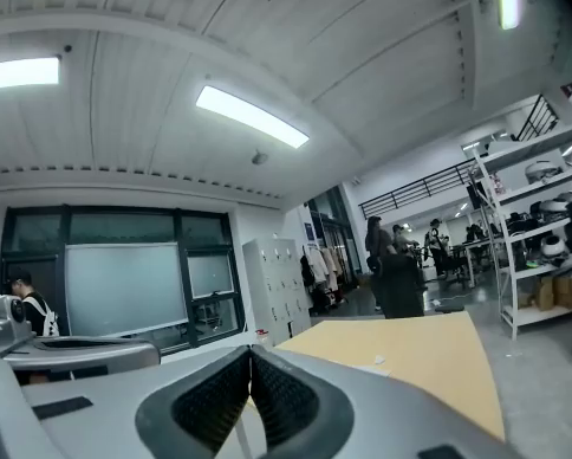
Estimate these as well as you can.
Is it the spot at column 324, row 108 or the spot at column 368, row 133 that's closer to the camera? Tell me briefly.
Pretty sure it's the spot at column 324, row 108.
Let me know the depth of the spot at column 251, row 212. Tell me briefly.
Depth: 328 cm.
Is the spot at column 374, row 276 further back in the scene than the spot at column 291, row 324? Write 1 for yes and 0 for no.
0
The spot at column 160, row 254 — depth? Tell me briefly.
It's 217 cm away.
depth from camera for the spot at column 148, row 118
Tell me briefly.
It's 133 cm away.
